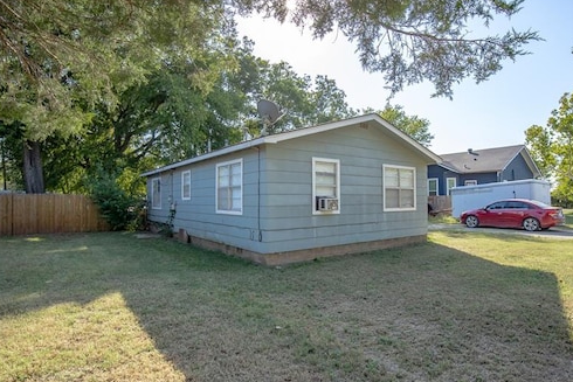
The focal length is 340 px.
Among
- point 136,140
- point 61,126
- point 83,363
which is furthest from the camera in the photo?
point 136,140

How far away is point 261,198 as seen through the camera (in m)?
7.05

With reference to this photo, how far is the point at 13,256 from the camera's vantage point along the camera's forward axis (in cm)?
840

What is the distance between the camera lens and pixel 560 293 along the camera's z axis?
4780mm

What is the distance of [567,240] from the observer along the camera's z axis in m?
9.86

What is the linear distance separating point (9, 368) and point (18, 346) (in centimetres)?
49

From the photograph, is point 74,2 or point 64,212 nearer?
point 74,2

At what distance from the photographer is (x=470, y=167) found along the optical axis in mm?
22355

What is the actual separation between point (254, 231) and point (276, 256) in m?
0.72

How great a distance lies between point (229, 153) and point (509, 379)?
6.88 meters

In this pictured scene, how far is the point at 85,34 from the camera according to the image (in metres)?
5.21

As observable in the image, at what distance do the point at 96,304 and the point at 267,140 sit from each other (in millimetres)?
3916

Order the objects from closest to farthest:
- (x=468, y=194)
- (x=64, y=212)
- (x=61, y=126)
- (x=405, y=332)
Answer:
(x=405, y=332)
(x=61, y=126)
(x=64, y=212)
(x=468, y=194)

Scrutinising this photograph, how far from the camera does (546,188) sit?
15.9 meters

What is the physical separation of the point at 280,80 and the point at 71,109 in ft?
67.9

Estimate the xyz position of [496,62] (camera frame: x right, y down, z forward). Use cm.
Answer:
(250, -152, 395)

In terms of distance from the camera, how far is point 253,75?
978 inches

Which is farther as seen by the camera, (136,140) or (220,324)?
(136,140)

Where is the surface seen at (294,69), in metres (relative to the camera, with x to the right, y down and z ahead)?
(0.69, -9.62, 27.49)

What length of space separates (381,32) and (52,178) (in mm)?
21750

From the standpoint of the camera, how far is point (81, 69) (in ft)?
18.9

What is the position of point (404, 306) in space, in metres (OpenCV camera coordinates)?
(1.58, 1.55, 4.44)

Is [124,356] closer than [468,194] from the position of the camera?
Yes
